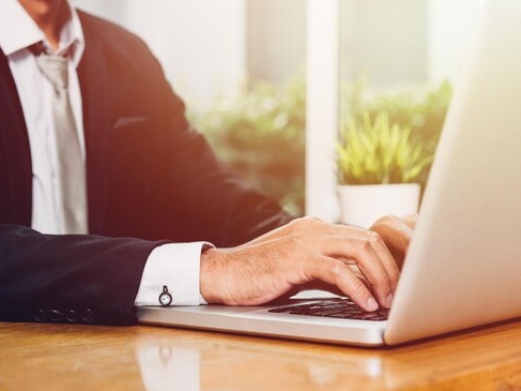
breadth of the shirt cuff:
8 centimeters
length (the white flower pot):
10 centimeters
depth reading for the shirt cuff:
105 centimeters
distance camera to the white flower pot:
158 centimeters
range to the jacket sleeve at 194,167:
169 centimeters
